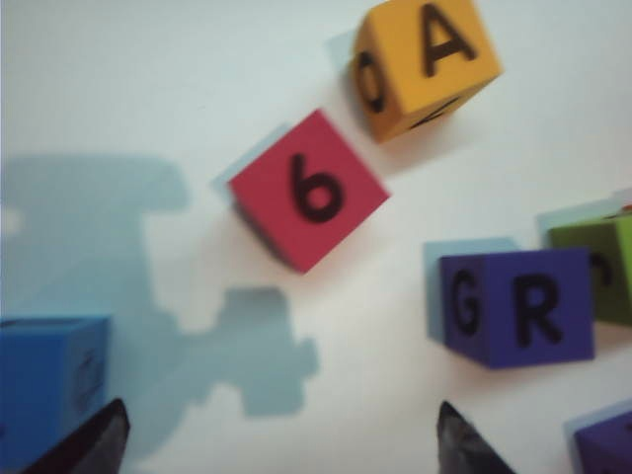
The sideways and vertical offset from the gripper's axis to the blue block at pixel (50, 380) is 4 inches left and 2 inches down.
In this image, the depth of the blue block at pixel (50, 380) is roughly 7 inches.
